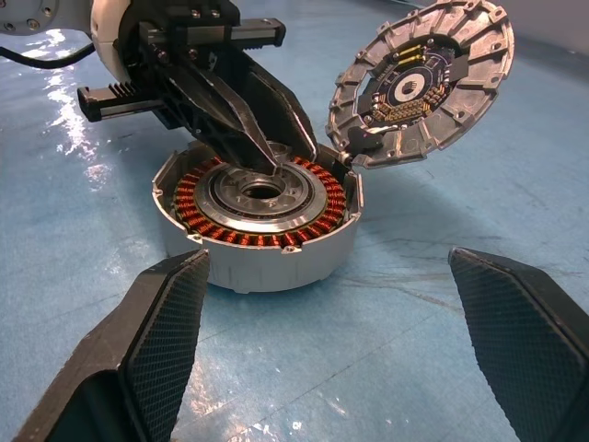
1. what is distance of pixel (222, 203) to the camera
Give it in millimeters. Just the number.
163
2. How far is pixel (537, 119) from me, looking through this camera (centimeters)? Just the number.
34.6
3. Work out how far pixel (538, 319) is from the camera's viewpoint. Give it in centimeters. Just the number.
6.7
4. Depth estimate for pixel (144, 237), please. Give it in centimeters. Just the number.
18.6
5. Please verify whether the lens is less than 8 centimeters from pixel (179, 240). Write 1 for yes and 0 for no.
0
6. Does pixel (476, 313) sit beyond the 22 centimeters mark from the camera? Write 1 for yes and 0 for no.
0
